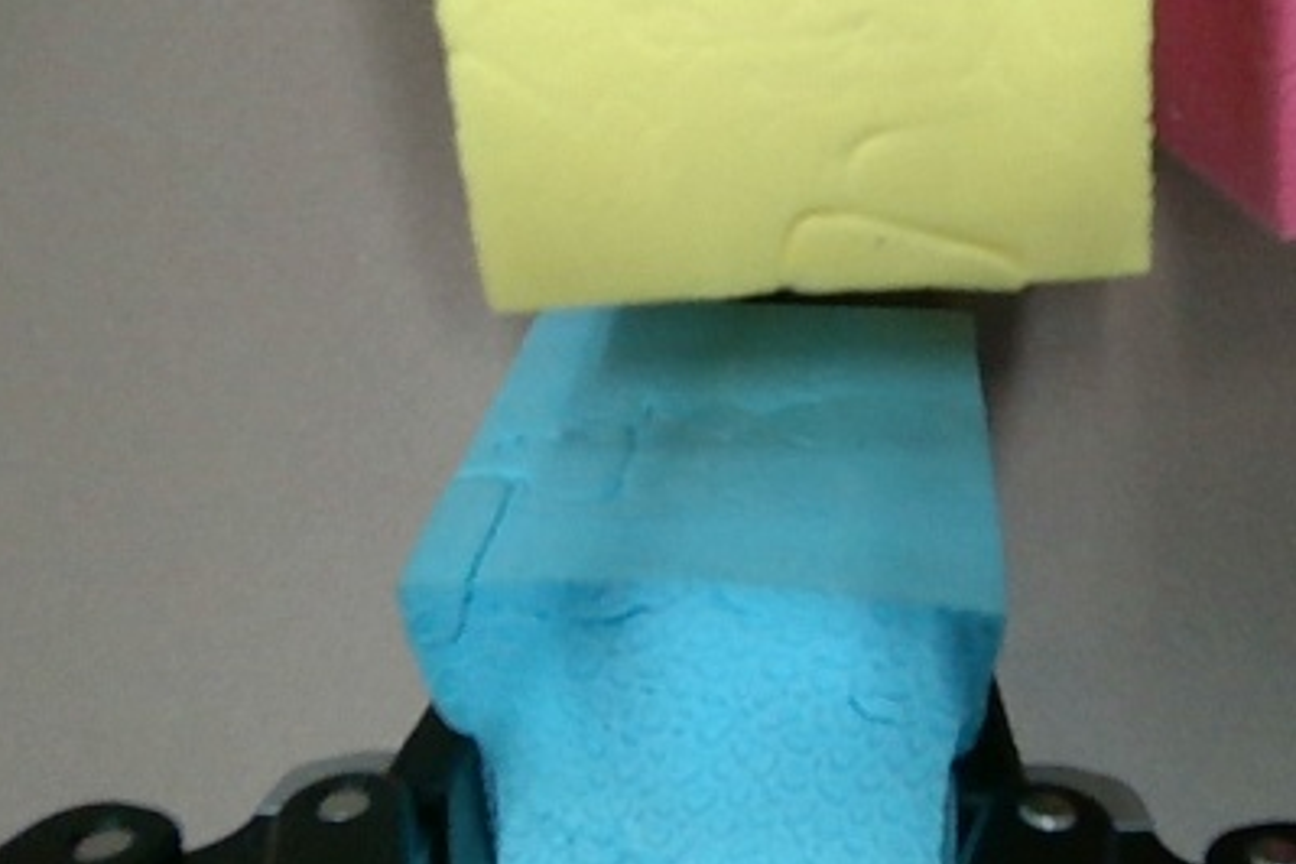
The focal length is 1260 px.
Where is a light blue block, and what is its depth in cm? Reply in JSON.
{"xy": [706, 586], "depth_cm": 11.9}
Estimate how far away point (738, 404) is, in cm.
14.9
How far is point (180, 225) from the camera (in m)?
0.179
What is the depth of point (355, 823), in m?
0.112
